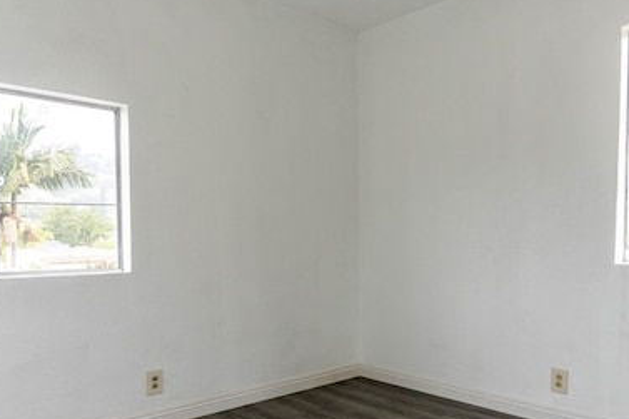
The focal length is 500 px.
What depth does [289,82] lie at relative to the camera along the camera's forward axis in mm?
3748

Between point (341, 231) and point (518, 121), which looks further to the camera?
point (341, 231)

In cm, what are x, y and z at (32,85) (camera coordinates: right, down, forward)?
(-139, -60, 270)

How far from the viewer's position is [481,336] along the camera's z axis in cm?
324

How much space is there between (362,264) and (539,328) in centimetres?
154

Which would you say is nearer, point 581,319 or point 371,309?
point 581,319

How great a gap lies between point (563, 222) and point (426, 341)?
4.27 ft

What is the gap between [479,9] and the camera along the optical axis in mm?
3382

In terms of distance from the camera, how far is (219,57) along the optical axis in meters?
3.40

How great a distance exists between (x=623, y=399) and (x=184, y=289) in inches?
103

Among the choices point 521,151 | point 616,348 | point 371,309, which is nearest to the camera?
point 616,348

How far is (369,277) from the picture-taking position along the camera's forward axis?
4035 millimetres

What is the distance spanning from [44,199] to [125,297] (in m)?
0.67

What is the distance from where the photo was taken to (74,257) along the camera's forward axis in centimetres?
287

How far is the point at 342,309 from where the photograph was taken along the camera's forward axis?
3983mm

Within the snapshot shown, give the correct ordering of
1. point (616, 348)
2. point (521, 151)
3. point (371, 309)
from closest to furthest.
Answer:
point (616, 348) → point (521, 151) → point (371, 309)

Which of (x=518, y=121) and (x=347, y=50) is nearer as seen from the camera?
(x=518, y=121)

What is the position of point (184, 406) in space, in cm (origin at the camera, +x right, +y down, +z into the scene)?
(-80, 122, 306)

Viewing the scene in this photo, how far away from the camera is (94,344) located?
2790 millimetres

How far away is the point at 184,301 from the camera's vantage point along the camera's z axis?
10.3ft

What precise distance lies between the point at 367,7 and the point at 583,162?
1.87 metres

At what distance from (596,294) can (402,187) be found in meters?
1.57

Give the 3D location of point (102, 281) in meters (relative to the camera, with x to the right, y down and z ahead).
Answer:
(-1.16, 0.41, 2.84)
